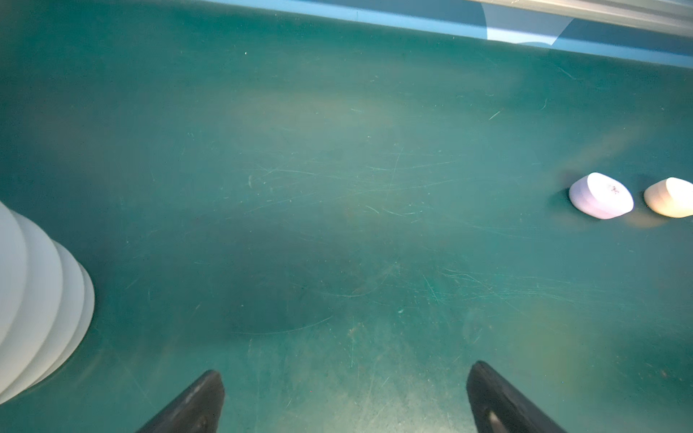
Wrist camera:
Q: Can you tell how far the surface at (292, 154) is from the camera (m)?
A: About 0.239m.
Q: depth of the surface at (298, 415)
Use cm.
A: Depth: 17.3cm.
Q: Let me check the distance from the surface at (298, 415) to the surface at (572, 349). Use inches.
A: About 10.1in, straight-line.
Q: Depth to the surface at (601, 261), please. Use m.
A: Depth: 0.270m.
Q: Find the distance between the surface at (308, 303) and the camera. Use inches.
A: Roughly 7.8in.
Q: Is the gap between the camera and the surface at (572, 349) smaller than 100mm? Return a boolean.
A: False
